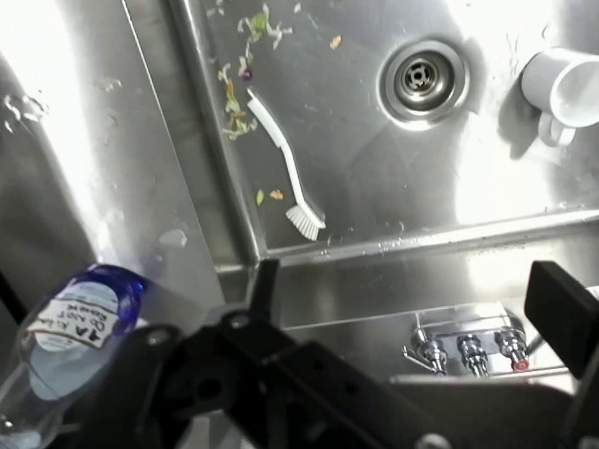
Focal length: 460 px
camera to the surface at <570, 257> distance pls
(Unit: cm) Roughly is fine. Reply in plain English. Along the camera's viewing axis, the surface at <570, 257> is 65 cm out.
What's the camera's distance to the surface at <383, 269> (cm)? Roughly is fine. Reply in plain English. From the viewpoint of this photo, the surface at <383, 269> is 71 cm away.
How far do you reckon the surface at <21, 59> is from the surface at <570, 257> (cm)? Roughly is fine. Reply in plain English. Between the surface at <21, 59> and the surface at <570, 257>, the distance is 73 cm.
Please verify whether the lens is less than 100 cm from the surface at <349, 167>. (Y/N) Y
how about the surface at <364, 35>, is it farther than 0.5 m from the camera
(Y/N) Y
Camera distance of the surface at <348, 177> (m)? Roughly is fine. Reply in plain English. The surface at <348, 177> sits 0.70 m from the camera.
